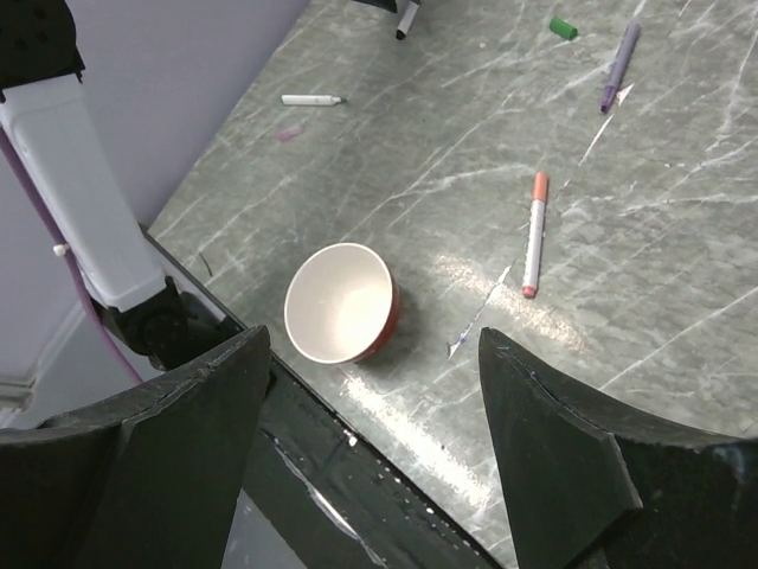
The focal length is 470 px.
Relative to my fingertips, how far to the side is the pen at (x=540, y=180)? Right by 15.0 centimetres.
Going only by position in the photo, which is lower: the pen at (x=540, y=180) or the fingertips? The fingertips.
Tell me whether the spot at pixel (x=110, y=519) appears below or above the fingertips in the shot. Below.
